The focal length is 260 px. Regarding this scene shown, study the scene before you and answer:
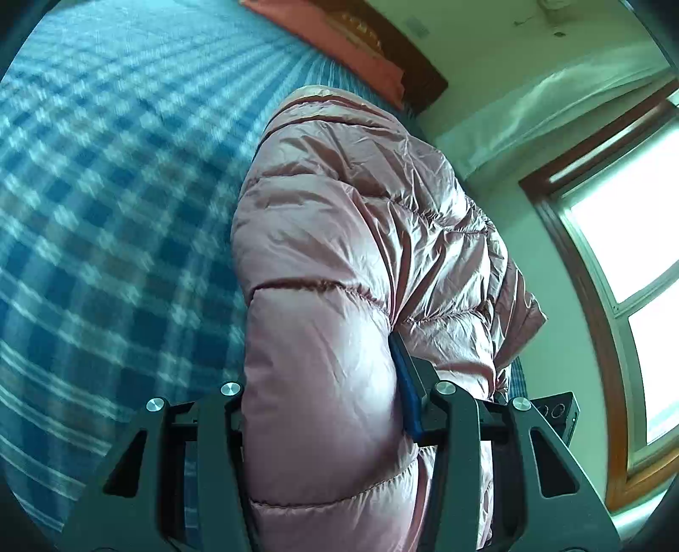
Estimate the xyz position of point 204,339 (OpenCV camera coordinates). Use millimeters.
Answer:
(-82, 38, 137)

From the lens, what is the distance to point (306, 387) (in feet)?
0.21

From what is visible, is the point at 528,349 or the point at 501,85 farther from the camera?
the point at 501,85

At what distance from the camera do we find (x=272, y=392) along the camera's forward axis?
0.07 m

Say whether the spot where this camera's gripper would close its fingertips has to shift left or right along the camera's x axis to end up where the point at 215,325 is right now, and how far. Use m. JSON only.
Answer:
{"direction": "left", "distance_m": 0.077}

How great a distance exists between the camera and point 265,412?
0.205ft

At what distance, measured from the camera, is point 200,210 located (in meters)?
0.17

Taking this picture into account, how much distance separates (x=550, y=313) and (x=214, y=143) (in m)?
0.92

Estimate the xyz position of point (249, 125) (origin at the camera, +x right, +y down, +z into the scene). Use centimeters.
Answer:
(-11.0, -18.1, 26.3)

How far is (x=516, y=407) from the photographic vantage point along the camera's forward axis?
6.2cm

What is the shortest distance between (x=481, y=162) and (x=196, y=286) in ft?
3.05

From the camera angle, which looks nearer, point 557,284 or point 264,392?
point 264,392

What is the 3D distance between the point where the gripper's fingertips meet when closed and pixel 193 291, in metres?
0.10

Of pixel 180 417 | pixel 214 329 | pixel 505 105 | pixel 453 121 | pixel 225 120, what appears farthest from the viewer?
pixel 453 121

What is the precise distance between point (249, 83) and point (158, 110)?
0.651 ft

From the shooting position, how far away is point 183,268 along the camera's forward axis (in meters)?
0.15

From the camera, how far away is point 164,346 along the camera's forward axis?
0.389 feet

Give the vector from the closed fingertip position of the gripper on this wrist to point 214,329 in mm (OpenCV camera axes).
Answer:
(-77, -2, 14)

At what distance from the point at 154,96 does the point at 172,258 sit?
0.20m

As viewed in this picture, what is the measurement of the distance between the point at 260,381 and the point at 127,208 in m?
0.16

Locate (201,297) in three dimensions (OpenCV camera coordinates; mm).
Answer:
(-88, 13, 148)

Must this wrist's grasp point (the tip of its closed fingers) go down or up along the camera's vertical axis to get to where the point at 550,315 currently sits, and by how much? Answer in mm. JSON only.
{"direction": "down", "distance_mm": 87}

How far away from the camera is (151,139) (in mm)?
160

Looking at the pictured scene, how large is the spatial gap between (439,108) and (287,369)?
177.6 centimetres

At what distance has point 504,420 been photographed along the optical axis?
0.210 feet

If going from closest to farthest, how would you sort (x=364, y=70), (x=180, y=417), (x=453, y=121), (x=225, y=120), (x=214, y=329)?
(x=180, y=417)
(x=214, y=329)
(x=225, y=120)
(x=364, y=70)
(x=453, y=121)
